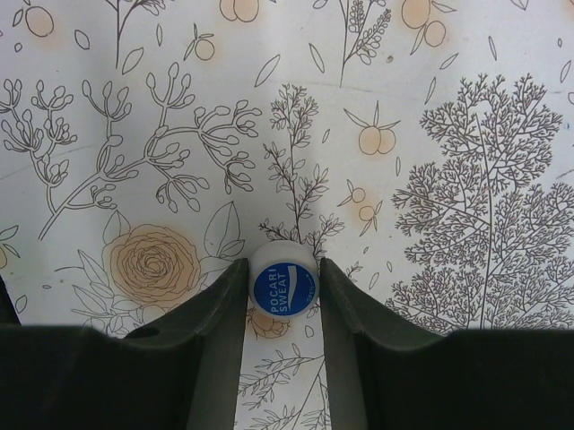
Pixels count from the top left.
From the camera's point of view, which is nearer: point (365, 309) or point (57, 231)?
Point (365, 309)
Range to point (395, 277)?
16.0 cm
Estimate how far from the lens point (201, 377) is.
6.3 cm
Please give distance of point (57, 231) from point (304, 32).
12.4 cm
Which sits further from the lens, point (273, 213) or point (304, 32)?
Point (273, 213)
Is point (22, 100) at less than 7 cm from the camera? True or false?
False
